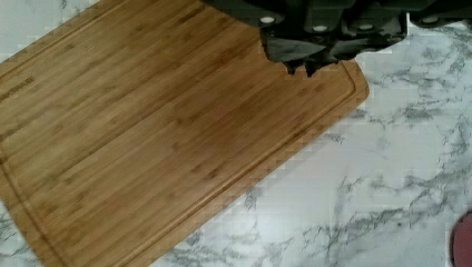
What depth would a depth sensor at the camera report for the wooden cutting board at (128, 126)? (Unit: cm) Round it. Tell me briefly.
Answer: It's 39 centimetres away.
